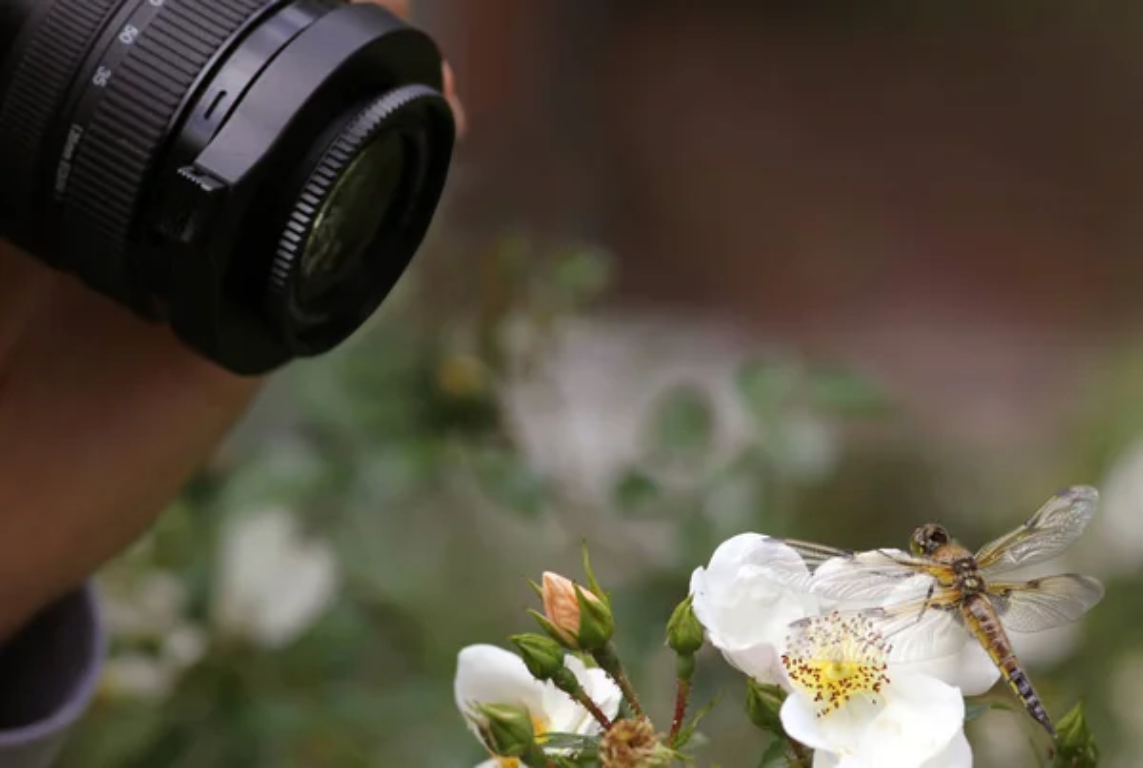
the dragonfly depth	0.45 meters
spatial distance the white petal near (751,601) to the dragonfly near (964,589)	0.04 meters
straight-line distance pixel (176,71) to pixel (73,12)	0.04 meters
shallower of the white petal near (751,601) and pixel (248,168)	the white petal near (751,601)
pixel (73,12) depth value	0.63 meters
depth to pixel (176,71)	0.61 meters
